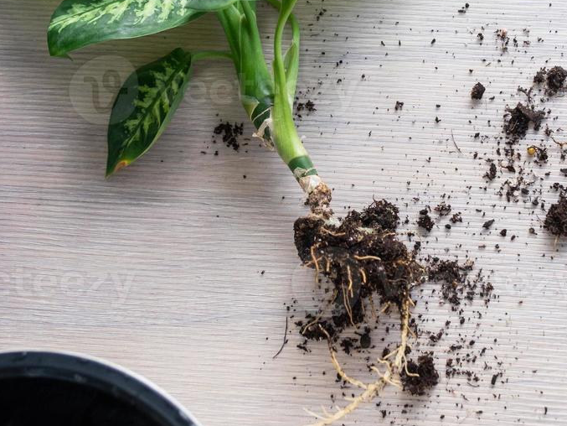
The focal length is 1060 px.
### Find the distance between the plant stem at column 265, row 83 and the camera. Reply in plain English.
In camera coordinates, the plant stem at column 265, row 83 has a depth of 532 millimeters.

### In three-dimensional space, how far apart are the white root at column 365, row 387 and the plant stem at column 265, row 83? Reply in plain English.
In the real scene, the white root at column 365, row 387 and the plant stem at column 265, row 83 are separated by 159 millimeters, point to point.

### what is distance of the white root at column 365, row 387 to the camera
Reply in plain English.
The distance between the lens and the white root at column 365, row 387 is 526 millimeters.

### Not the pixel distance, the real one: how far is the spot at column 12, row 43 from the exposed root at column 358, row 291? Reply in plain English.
A straight line from the spot at column 12, row 43 to the exposed root at column 358, row 291 would be 226 millimeters long.

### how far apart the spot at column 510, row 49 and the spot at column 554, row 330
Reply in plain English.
Straight-line distance, the spot at column 510, row 49 to the spot at column 554, row 330: 146 millimeters.

